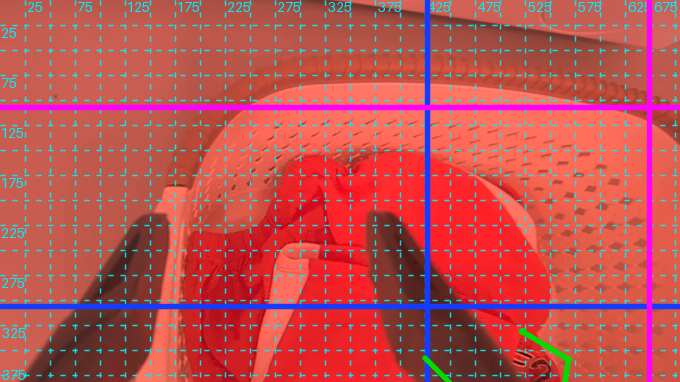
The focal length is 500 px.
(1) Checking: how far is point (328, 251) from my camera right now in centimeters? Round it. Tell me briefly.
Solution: Estimated at 25 centimetres.
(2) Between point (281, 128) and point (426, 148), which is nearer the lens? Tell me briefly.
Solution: Point (281, 128), it seems.
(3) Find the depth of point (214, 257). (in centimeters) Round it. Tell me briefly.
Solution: Point (214, 257) sits about 26 centimetres away.
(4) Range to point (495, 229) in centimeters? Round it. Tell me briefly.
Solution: Point (495, 229) sits about 29 centimetres away.
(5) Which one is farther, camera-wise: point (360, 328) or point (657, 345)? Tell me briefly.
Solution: Point (657, 345) sits farther back.
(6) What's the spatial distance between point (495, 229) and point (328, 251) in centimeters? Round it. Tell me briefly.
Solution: They're about 10 centimetres apart.
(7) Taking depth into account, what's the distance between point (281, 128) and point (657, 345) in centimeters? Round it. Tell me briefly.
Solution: About 24 centimetres, straight-line.
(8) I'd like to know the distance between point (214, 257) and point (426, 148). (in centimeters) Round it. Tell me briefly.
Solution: Straight line: 13 centimetres.
